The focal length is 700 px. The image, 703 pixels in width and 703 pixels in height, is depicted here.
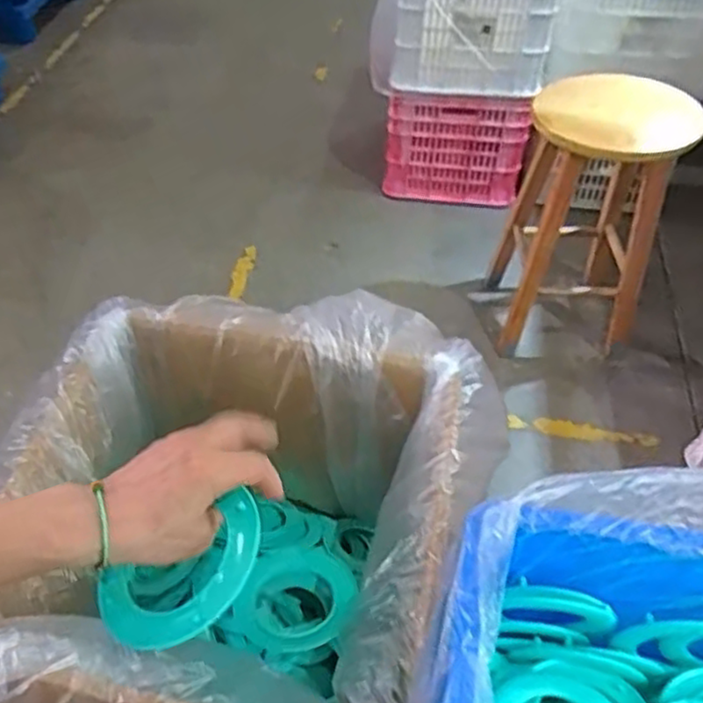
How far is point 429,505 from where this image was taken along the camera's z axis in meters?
0.590

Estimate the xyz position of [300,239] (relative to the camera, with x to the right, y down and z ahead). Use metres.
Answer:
(-0.141, -0.288, 1.856)

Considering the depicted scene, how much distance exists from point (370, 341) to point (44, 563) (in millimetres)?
424

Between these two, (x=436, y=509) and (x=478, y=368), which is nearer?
(x=436, y=509)

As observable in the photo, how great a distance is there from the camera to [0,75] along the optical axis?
2155 millimetres

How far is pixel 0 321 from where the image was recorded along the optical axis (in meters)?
1.668

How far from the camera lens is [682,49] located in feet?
5.292

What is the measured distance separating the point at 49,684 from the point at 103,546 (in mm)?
198

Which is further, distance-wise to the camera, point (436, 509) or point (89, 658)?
point (436, 509)

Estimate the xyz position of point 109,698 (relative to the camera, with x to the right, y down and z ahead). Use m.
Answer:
(-0.173, 0.247, 0.466)

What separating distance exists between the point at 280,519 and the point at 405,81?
1.249 m

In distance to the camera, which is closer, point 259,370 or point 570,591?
point 570,591

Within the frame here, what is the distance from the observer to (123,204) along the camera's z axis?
7.338 feet

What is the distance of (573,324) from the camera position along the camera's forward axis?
1.744 metres

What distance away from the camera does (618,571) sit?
0.535 metres

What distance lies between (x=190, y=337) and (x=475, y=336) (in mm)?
1006

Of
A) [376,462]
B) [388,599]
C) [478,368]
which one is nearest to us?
[388,599]

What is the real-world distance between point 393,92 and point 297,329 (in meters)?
1.213

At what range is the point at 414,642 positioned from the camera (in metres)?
0.512

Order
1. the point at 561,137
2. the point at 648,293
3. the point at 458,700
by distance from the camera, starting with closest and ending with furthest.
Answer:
the point at 458,700 → the point at 561,137 → the point at 648,293

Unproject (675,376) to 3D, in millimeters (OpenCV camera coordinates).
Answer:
(647, 58, 1501)

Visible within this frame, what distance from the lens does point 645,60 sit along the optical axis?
64.15 inches

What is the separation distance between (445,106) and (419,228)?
29.5 cm
